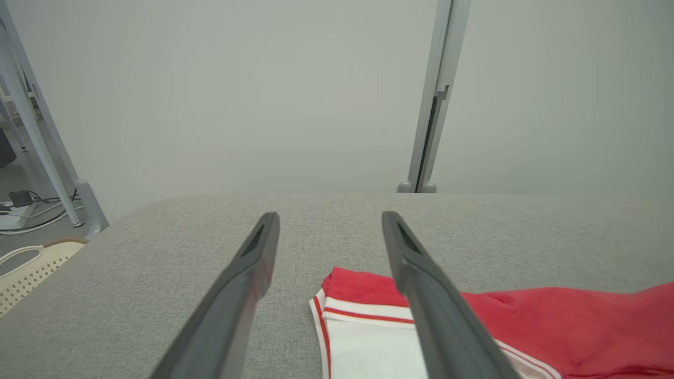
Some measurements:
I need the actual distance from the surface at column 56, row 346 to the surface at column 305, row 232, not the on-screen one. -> Estimated: 9.5 inches.
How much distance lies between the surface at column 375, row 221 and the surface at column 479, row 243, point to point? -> Estimated: 5.0 inches.
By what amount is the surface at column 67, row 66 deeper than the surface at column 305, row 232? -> It's 9.9 inches deeper.
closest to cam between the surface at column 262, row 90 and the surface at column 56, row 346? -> The surface at column 56, row 346, by the look of it.
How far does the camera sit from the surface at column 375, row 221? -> The surface at column 375, row 221 sits about 13.7 inches away.
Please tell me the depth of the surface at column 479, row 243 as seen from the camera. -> Maybe 11.9 inches.
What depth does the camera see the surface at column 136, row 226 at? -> Around 13.9 inches.
